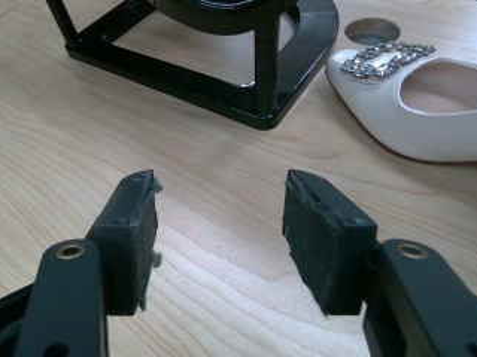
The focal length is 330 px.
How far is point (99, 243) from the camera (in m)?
0.07
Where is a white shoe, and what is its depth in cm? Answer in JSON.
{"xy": [418, 115], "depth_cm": 19.6}
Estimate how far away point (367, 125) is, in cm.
23.2
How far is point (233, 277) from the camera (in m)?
0.20
